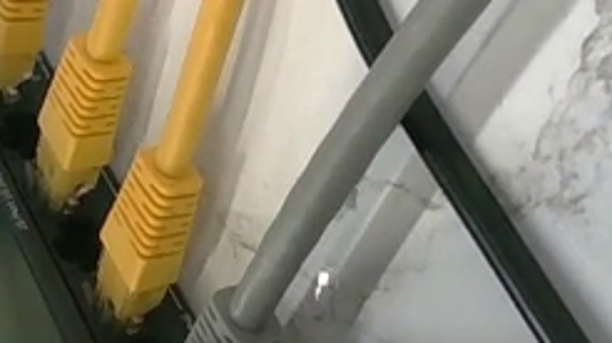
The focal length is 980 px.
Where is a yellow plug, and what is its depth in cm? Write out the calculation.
Position in the image: (148, 224)
Endpoints: (105, 222), (185, 255)
Apparent size = sqrt((185 - 105)^2 + (255 - 222)^2) = 87 px
Physical size: about 1.5 cm
Distance = focal length * physical size / apparent size = 980 * 1.5 / 87 = 16.9 cm
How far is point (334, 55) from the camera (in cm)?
13.2
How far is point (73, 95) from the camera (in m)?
0.167
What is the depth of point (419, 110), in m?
0.116
